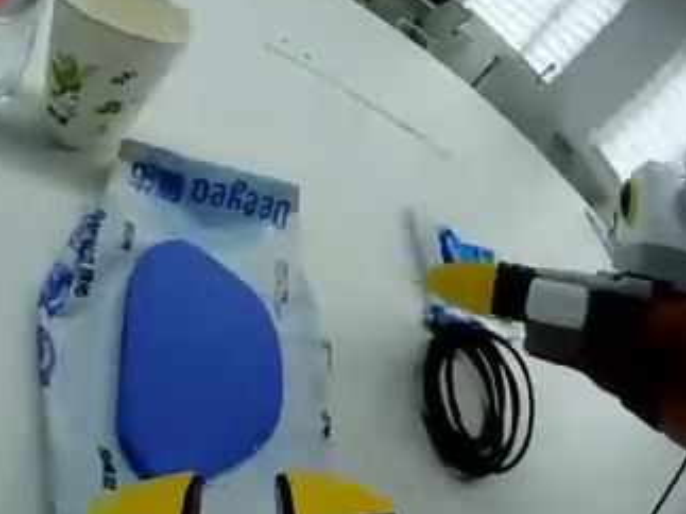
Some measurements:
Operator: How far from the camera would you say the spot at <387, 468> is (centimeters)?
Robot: 22.4 cm
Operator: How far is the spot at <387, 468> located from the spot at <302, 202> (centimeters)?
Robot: 18.0 cm
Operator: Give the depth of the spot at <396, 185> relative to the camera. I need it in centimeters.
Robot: 42.5 cm
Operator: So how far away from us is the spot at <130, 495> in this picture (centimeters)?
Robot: 8.2 cm
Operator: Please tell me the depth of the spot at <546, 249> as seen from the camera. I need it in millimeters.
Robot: 693 mm
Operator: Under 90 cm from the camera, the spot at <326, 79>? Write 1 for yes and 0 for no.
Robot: 1
